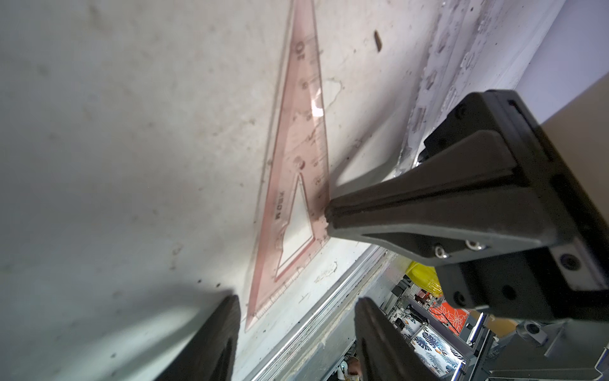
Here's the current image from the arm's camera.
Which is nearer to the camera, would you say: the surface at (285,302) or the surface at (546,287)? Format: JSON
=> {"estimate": "surface at (546,287)"}
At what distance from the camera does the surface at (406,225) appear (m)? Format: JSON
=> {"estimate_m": 0.090}
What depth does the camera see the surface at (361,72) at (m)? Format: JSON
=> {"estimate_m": 0.083}
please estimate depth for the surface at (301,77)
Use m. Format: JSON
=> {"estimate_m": 0.065}
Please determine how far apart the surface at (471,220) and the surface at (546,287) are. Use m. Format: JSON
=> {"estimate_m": 0.047}
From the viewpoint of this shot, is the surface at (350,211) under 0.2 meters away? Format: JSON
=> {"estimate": true}
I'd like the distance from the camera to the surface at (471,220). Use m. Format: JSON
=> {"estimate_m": 0.084}
